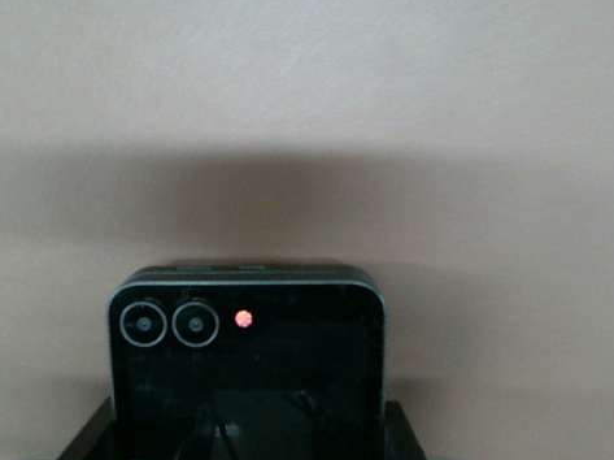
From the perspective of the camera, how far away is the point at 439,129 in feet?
0.501

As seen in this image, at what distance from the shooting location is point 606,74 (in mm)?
151

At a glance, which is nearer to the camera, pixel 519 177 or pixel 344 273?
pixel 344 273

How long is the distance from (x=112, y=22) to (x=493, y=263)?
0.451 ft

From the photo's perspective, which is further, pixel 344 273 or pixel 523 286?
pixel 523 286

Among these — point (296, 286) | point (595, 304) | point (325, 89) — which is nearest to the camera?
point (296, 286)

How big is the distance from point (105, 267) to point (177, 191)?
0.035 metres

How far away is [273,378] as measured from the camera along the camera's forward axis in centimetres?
12.8

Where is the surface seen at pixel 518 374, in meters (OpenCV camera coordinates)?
(0.072, 0.049, 0.174)

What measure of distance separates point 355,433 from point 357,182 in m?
0.072

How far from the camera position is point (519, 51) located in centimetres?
14.8

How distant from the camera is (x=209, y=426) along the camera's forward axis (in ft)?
0.423

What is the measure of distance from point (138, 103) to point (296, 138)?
0.048 m

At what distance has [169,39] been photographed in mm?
143

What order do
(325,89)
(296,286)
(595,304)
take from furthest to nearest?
(595,304) > (325,89) > (296,286)

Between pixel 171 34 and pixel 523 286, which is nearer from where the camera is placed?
pixel 171 34

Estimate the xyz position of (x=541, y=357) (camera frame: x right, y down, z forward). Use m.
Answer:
(0.079, 0.043, 0.173)

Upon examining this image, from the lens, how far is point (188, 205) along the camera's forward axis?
15.6 centimetres

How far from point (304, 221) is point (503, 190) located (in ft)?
0.204

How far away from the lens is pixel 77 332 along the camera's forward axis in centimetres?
16.5

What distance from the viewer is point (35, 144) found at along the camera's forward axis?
5.88 inches

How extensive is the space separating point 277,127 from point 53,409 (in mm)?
125

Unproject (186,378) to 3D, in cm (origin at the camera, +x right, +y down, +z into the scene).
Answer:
(-3.1, 3.8, 12.7)
